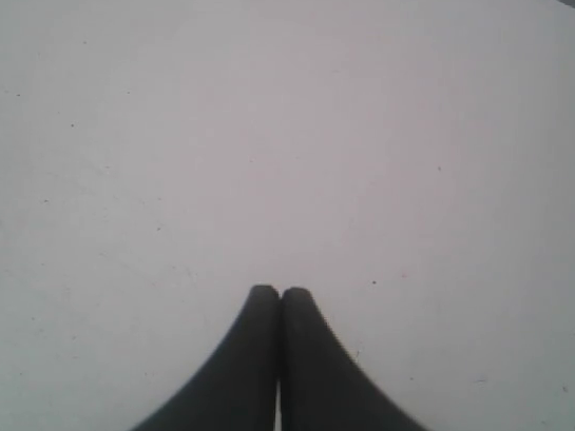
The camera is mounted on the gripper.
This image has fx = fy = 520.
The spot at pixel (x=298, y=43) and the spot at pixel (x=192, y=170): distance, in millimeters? 129 millimeters
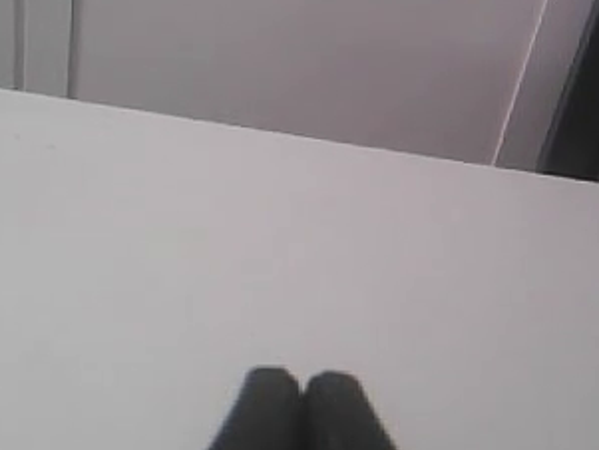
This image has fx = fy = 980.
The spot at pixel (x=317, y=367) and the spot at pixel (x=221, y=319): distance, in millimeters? 63 millimeters
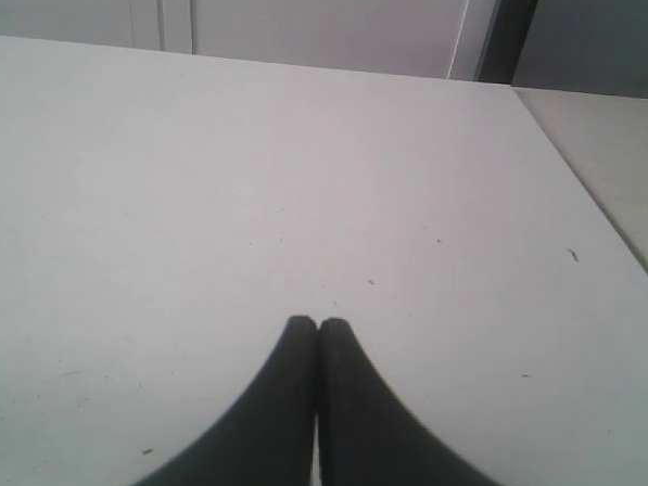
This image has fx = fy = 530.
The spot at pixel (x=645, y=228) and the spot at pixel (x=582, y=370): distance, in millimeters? 203 millimeters
